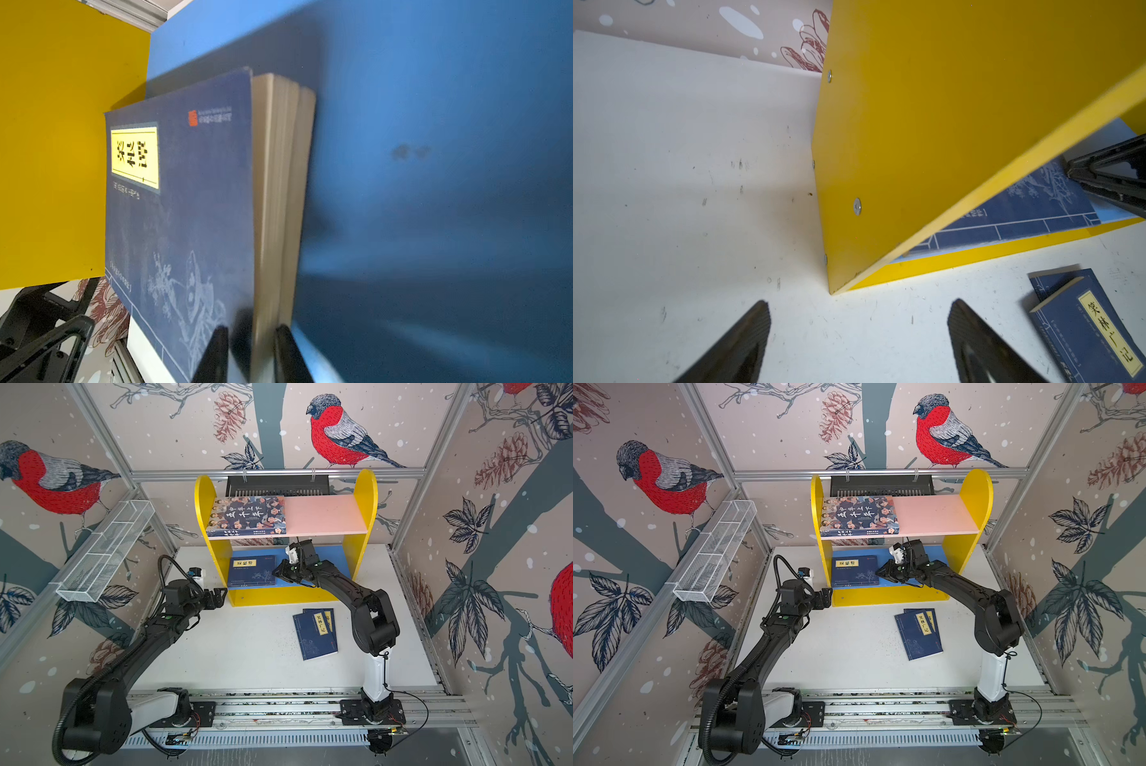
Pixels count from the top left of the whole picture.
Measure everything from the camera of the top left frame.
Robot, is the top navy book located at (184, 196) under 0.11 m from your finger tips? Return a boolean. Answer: True
